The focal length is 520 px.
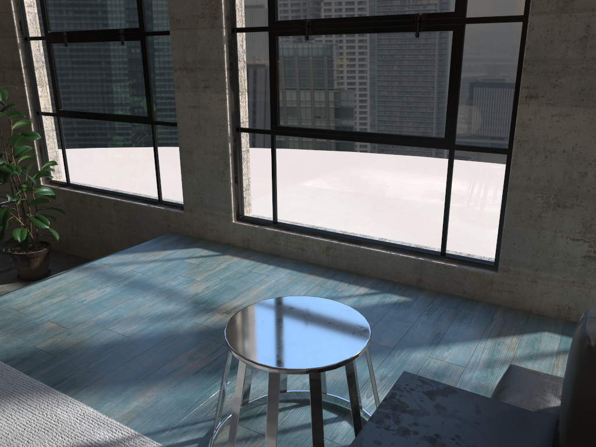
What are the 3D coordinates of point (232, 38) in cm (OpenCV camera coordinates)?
(-42, -117, 328)

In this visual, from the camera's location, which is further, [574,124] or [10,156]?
[10,156]

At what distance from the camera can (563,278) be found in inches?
101

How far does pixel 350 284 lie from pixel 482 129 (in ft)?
3.68

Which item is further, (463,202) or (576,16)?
(463,202)

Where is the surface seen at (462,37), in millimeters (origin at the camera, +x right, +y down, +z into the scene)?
(817, -924, 2565)

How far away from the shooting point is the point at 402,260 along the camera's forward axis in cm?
300

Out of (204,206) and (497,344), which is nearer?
(497,344)

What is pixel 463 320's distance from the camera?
8.54 ft

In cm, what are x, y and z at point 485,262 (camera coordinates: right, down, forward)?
(102, 21, 280)

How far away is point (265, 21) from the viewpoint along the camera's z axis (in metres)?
3.14

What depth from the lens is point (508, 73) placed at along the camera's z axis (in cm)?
251

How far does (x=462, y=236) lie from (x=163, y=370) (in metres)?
1.71

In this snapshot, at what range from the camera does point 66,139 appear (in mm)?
4486

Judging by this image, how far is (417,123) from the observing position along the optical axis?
2.81 meters

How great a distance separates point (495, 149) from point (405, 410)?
5.59 ft

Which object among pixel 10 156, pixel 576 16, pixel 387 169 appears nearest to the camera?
pixel 576 16

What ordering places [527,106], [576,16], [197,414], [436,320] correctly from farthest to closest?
[436,320] > [527,106] > [576,16] > [197,414]

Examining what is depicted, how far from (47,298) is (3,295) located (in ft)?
1.98

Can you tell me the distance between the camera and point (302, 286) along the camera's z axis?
3.01 m

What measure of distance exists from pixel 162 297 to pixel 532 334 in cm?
192

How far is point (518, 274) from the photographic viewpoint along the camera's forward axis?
2.67 meters

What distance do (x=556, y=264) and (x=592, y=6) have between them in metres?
1.18
